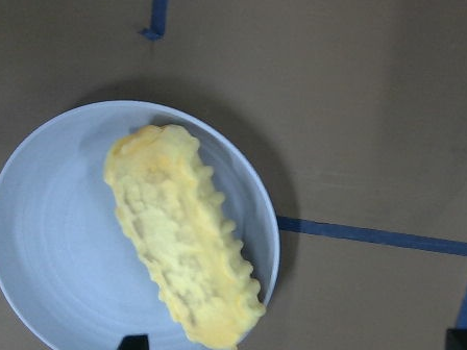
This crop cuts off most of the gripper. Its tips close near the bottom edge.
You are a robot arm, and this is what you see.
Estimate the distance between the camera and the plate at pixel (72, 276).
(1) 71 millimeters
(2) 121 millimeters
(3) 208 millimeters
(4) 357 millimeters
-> 4
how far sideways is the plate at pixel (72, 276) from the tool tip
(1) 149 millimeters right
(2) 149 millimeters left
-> 2
